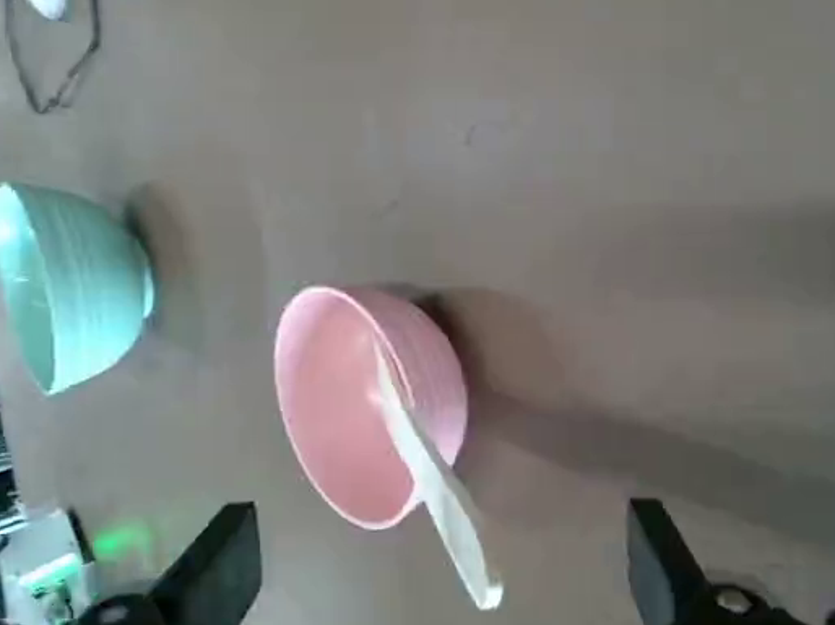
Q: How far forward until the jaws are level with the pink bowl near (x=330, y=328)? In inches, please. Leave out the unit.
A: 7.3
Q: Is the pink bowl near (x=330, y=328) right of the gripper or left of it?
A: left
